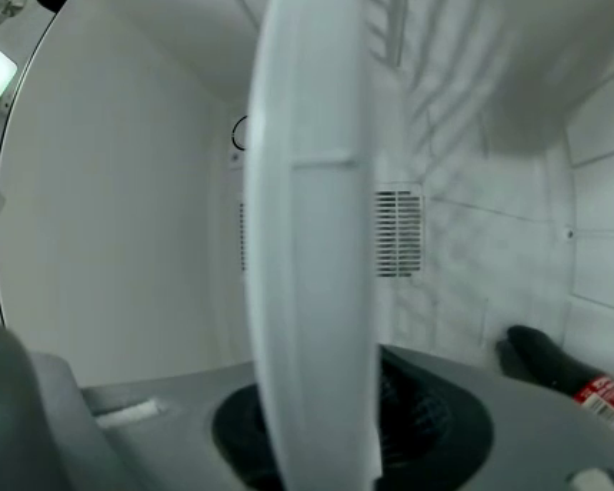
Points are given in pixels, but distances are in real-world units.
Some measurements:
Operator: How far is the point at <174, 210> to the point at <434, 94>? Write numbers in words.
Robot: two hundred ninety-seven millimetres
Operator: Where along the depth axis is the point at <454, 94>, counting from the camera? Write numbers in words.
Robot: one hundred sixty-six millimetres
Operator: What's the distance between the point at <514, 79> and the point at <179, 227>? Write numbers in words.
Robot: three hundred eighty-two millimetres
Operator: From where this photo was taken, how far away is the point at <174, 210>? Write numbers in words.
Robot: two hundred nine millimetres
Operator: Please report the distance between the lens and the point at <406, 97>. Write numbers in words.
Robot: one hundred eighty-seven millimetres
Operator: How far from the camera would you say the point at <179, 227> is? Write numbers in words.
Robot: two hundred fifteen millimetres
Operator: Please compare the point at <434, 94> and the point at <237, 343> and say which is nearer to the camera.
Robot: the point at <434, 94>
